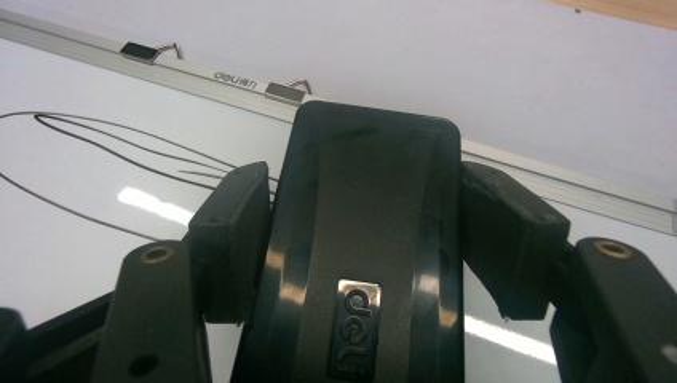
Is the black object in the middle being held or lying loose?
It is being held between the two gripper jaws.

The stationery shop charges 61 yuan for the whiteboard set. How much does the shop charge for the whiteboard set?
61 yuan

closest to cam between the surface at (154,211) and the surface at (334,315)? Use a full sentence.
Of the surface at (154,211) and the surface at (334,315), the shallower in depth is the surface at (334,315).

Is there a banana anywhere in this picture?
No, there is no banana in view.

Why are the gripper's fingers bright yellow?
They aren't yellow; they're black.

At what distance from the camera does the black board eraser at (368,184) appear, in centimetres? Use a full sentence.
The range from the camera to the black board eraser at (368,184) is 8.7 cm.

